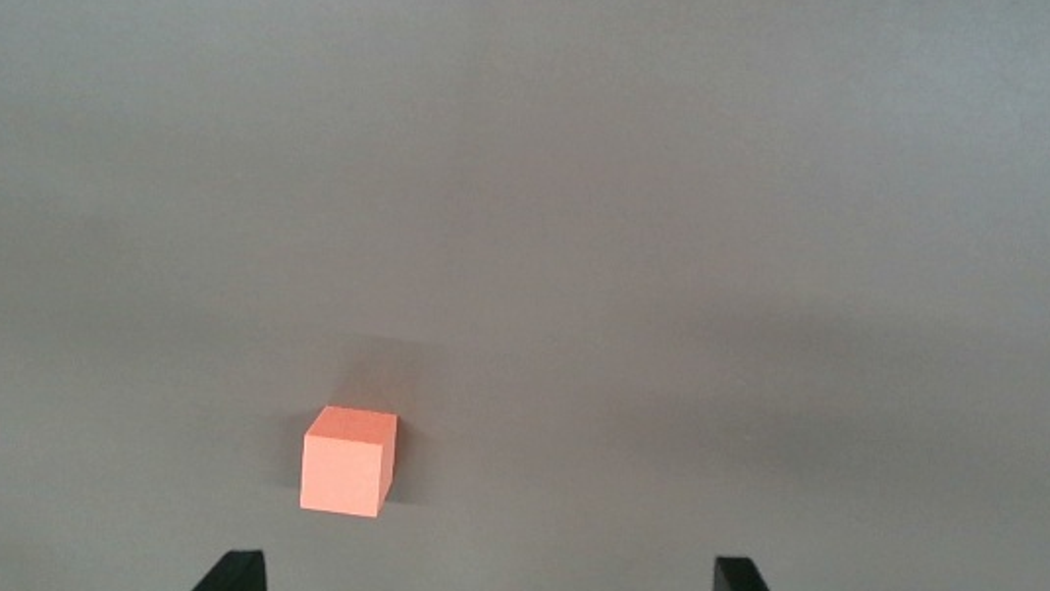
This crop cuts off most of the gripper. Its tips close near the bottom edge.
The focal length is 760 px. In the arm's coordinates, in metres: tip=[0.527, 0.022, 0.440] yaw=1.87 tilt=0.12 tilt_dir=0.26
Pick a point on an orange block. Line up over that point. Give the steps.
Orange block: at (348, 448)
Going straight down, the gripper lands at: (529, 234)
Offset right in the picture ≈ -0.139 m
Offset up in the picture ≈ -0.152 m
Picture right, in the arm's axes = (cos(yaw), sin(yaw)) = (cos(1.87), sin(1.87)) = (-0.295, 0.956)
Picture up, in the arm's axes = (-sin(yaw), cos(yaw)) = (-0.956, -0.295)
Move = offset right · picture right + offset up · picture up = -0.139 · (-0.295, 0.956) + (-0.152) · (-0.956, -0.295) = (0.186, -0.088) m
New position = tip + move = (0.527, 0.022) + (0.186, -0.088) = (0.713, -0.066) m
Length of the move = √(0.186² + (-0.088)²) = 0.206 m
Lined up before moving (within 0.02 m)? 0.206 ≥ 0.02, so no
